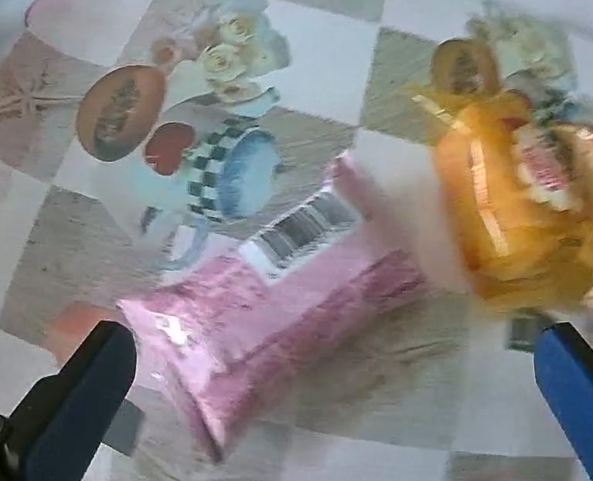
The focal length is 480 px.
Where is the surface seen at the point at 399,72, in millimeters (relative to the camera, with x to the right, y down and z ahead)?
(51, -83, 221)

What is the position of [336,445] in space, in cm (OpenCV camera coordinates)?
(1.3, 7.5, 16.2)

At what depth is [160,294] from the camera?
0.501 feet

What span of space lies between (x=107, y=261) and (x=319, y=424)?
0.10 meters

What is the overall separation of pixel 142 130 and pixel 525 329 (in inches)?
7.38

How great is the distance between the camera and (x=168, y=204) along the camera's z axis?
0.19 meters

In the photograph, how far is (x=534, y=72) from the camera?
0.23m

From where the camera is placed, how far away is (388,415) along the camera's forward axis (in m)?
0.17

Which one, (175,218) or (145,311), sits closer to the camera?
(145,311)

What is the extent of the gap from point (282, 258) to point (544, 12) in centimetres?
26.0

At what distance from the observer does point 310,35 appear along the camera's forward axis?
224 mm

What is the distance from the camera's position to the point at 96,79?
0.20 metres

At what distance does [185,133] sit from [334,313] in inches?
4.21

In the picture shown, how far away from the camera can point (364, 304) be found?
0.494 ft

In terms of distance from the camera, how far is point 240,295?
0.14 meters

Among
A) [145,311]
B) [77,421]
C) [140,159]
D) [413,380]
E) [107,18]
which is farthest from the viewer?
[107,18]

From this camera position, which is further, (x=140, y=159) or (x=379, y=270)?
(x=140, y=159)

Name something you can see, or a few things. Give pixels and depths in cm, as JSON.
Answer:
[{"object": "pink packet", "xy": [269, 313], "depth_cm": 14.3}]
